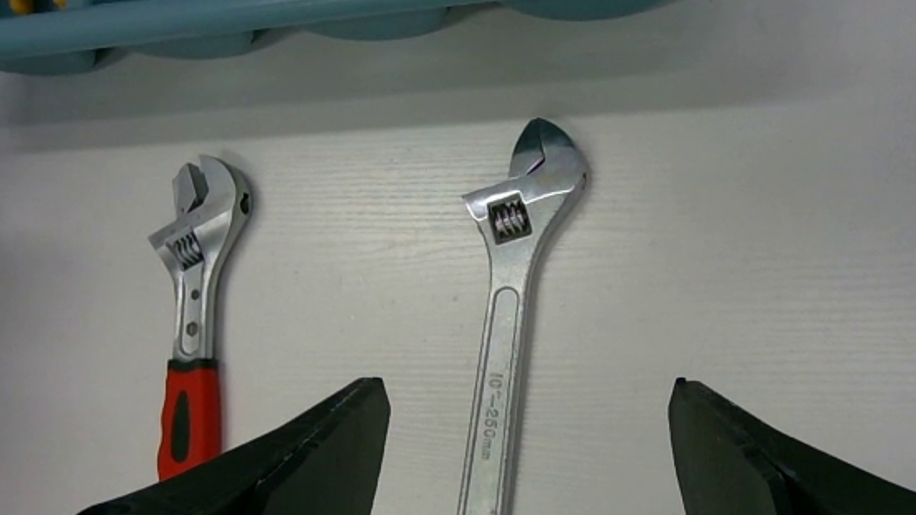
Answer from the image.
**Question:** Which half of the photo, left or right, would you crop off to keep the red-handled wrench at pixel x=191, y=338?
**Answer:** right

**Question:** Counting objects from the left edge of the photo, would the red-handled wrench at pixel x=191, y=338 be counted before the silver adjustable wrench at pixel x=502, y=355?
**Answer:** yes

